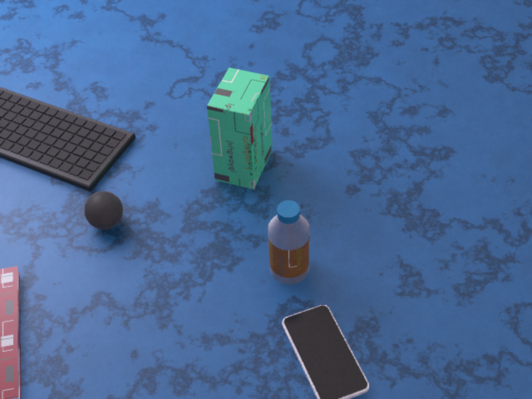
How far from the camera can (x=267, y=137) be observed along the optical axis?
4.450 feet

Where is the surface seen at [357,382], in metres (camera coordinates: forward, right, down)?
(1.116, 0.115, 0.232)

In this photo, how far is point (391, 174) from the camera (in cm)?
136.4

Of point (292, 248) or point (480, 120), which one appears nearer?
point (292, 248)

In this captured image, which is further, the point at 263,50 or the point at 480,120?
the point at 263,50

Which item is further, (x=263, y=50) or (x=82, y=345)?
(x=263, y=50)

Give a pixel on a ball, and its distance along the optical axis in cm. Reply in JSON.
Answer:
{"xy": [103, 209], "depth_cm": 126.7}

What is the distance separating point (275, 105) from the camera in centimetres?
147.6

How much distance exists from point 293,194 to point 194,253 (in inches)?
7.21

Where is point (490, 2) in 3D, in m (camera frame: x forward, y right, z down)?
(1.644, 0.420, -0.367)

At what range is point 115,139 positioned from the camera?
1.414m

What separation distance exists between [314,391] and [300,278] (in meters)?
0.176

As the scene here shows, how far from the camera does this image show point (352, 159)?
1.388 m

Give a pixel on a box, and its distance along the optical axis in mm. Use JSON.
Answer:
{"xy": [240, 127], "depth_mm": 1259}

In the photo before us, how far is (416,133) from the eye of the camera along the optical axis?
4.664 ft

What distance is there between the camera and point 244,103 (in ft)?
4.101

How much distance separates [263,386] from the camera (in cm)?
112.6

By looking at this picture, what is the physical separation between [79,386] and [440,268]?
0.518m

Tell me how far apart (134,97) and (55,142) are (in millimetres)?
165
